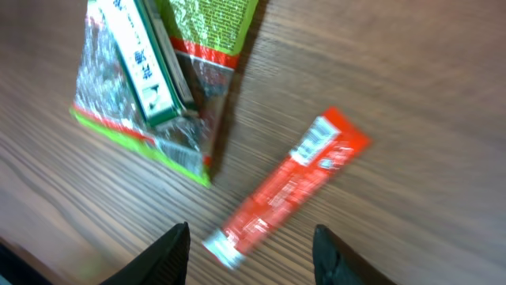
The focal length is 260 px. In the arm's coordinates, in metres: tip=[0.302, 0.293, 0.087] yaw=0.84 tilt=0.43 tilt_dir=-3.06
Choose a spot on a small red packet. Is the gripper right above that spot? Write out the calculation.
Small red packet: pixel (333, 142)
Spot straight below the gripper: (292, 174)
Offset right in the picture ≈ 0.026 m
Offset up in the picture ≈ 0.025 m
Picture right, in the arm's axes = (cos(yaw), sin(yaw)) = (cos(0.84), sin(0.84)) = (0.667, 0.745)
Picture up, in the arm's axes = (-sin(yaw), cos(yaw)) = (-0.745, 0.667)
Move = offset right × picture right + offset up × picture up = 0.026 × (0.667, 0.745) + 0.025 × (-0.745, 0.667) = (-0.001, 0.036) m
Target = tip + move = (0.302, 0.293) + (-0.001, 0.036) = (0.301, 0.329) m
Distance to move = √((-0.001)² + 0.036²) = 0.036 m
Lined up (within 0.02 m)? 0.036 ≥ 0.02, so no
